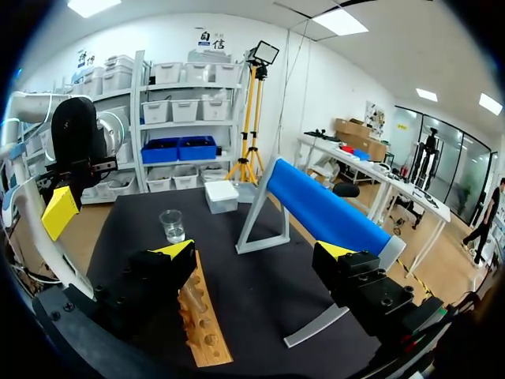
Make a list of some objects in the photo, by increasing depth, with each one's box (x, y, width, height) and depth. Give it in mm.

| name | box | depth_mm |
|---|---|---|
| white storage bin | [204, 181, 34, 33] | 576 |
| white storage bin | [154, 62, 28, 22] | 1205 |
| white storage bin | [142, 100, 28, 24] | 1324 |
| white storage bin | [185, 63, 26, 20] | 1365 |
| white storage bin | [171, 99, 29, 23] | 1434 |
| white storage bin | [215, 64, 26, 21] | 1477 |
| blue box | [141, 138, 38, 25] | 1501 |
| white storage bin | [108, 173, 31, 26] | 1556 |
| white storage bin | [202, 99, 28, 22] | 1557 |
| blue box | [178, 136, 39, 24] | 1605 |
| metal shelf | [139, 120, 95, 10] | 1703 |
| white storage bin | [146, 167, 27, 26] | 1749 |
| white storage bin | [172, 165, 26, 25] | 1783 |
| white table | [294, 135, 97, 85] | 1985 |
| cardboard box | [336, 132, 51, 30] | 2559 |
| cardboard box | [335, 118, 36, 20] | 2690 |

